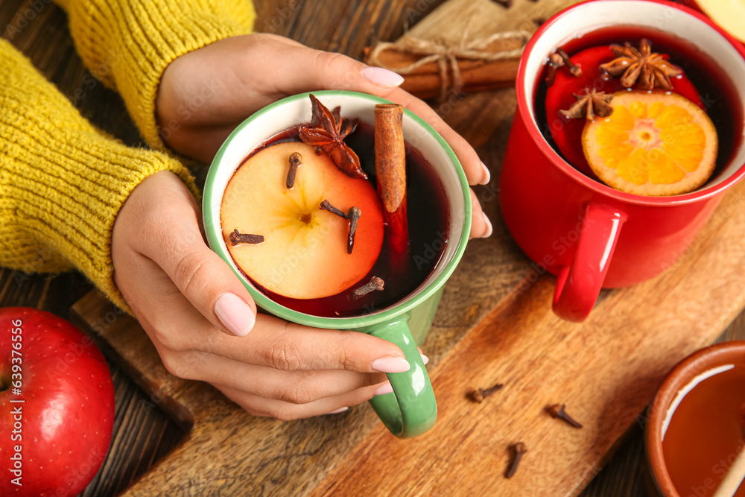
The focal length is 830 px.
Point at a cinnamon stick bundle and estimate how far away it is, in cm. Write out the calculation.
Pixel: (434, 71)
Edges: (366, 61), (516, 68)
Span in pixels = sqrt((516 - 366)^2 + (68 - 61)^2) = 150 px
Actual span ≈ 6.6 cm
Distance from the camera = focal length * actual span / span in pixels = 830 * 6.6 / 150 = 36.5 cm
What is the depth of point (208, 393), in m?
0.31
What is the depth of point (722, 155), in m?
0.29
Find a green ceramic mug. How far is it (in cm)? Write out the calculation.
Pixel: (392, 317)
Edges: (282, 100), (434, 419)
Span in pixels = sqrt((434 - 282)^2 + (419 - 100)^2) = 353 px
Actual span ≈ 11.3 cm
Distance from the camera = focal length * actual span / span in pixels = 830 * 11.3 / 353 = 26.6 cm
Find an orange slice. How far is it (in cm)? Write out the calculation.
Pixel: (652, 144)
Edges: (582, 140), (716, 147)
Span in pixels = sqrt((716 - 582)^2 + (147 - 140)^2) = 134 px
Actual span ≈ 4.7 cm
Distance from the camera = focal length * actual span / span in pixels = 830 * 4.7 / 134 = 29.1 cm
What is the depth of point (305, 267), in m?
0.27
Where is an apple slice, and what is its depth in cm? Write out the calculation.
Pixel: (301, 223)
Edges: (235, 173), (366, 274)
Span in pixels = sqrt((366 - 235)^2 + (274 - 173)^2) = 165 px
Actual span ≈ 5.5 cm
Distance from the camera = focal length * actual span / span in pixels = 830 * 5.5 / 165 = 27.7 cm
